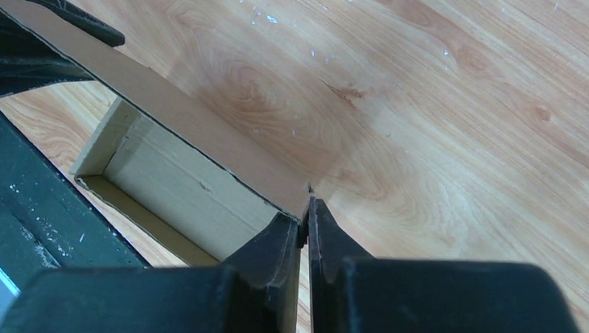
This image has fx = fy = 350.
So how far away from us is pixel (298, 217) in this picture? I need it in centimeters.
~11.6 centimeters.
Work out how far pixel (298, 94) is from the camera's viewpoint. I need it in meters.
~0.233 meters.
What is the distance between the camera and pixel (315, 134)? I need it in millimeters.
~231 millimeters.
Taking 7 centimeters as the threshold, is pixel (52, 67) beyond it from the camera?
Yes.
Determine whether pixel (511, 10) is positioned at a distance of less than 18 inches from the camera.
Yes.
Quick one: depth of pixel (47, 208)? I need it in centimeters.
~31.2 centimeters.
